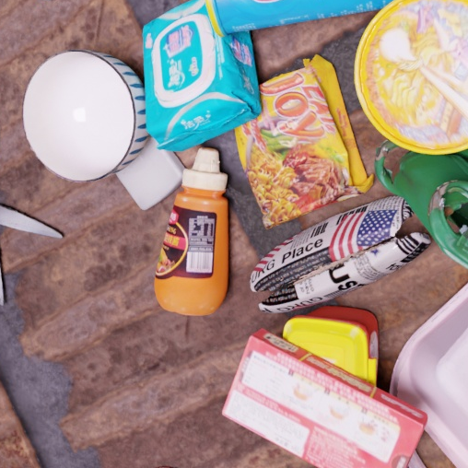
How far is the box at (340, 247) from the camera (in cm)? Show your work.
Edge pixels: (258, 308), (427, 236)
True size ≈ 15.8 cm
Size in the image = √((427 − 258)² + (308 − 236)²) = 184 px
Focal length ≈ 850 px
Depth = focal length × true size ÷ size in the image = 850 × 15.8 ÷ 184 = 73.0 cm
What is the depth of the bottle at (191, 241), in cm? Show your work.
Edge pixels: (201, 147), (188, 315)
True size ≈ 15.4 cm
Size in the image = √((201 − 188)² + (315 − 147)²) = 169 px
Depth = focal length × true size ÷ size in the image = 850 × 15.4 ÷ 169 = 77.5 cm
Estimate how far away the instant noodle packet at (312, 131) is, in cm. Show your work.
Edge pixels: (274, 77), (320, 207)
True size ≈ 12.0 cm
Size in the image = √((320 − 274)² + (207 − 77)²) = 138 px
Depth = focal length × true size ÷ size in the image = 850 × 12.0 ÷ 138 = 73.9 cm
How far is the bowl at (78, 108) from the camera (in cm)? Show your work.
Edge pixels: (85, 50), (85, 182)
True size ≈ 11.9 cm
Size in the image = 182 − 50 = 132 px
Depth = focal length × true size ÷ size in the image = 850 × 11.9 ÷ 132 = 76.6 cm
